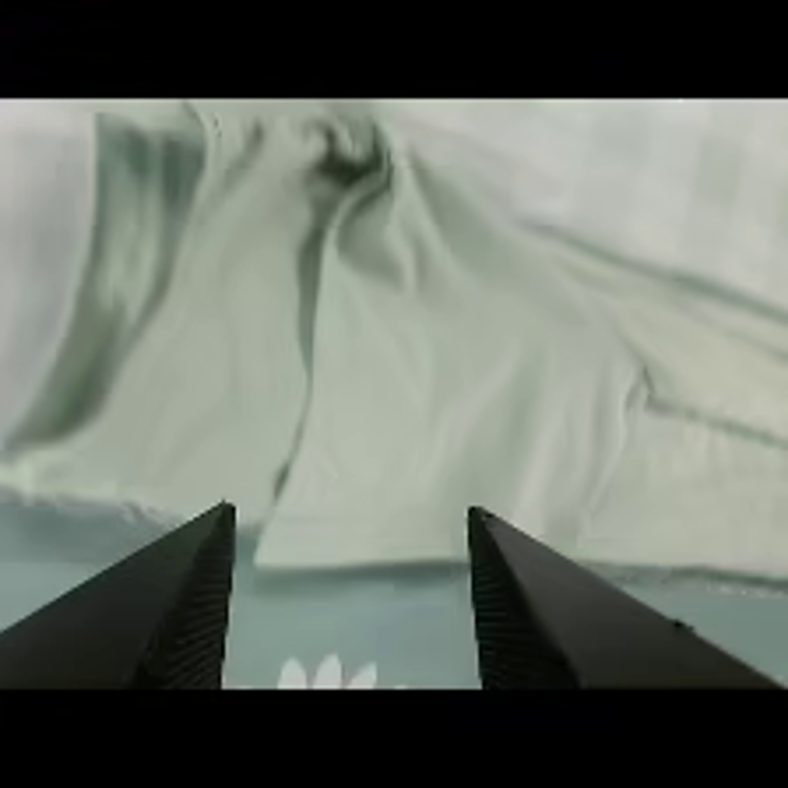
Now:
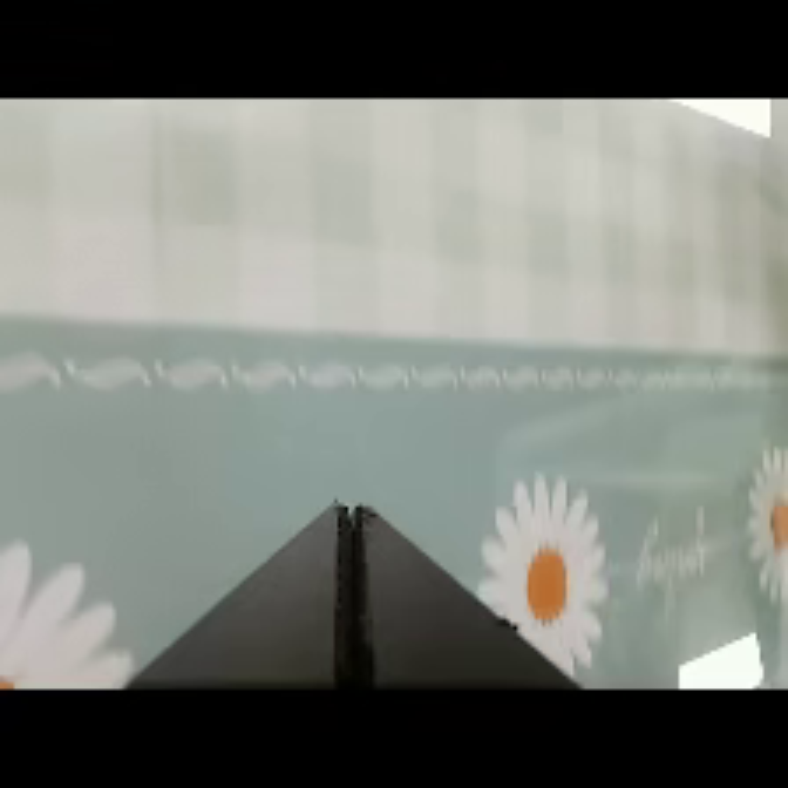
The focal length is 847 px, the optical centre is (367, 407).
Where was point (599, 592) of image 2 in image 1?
out of view
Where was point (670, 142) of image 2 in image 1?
out of view
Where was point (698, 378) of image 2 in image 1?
out of view
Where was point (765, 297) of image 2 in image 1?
out of view
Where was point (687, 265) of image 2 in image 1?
out of view
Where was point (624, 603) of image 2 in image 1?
out of view
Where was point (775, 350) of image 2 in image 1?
out of view
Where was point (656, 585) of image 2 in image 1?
out of view
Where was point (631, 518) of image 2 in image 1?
out of view
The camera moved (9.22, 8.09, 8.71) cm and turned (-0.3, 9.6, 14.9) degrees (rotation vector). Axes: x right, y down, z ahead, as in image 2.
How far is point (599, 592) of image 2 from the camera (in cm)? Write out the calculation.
In image 1: out of view, so can't triangulate
Depth by eye ~ 50.4 cm
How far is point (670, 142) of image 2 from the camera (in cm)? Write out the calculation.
In image 1: out of view, so can't triangulate
Depth by eye ~ 58.5 cm
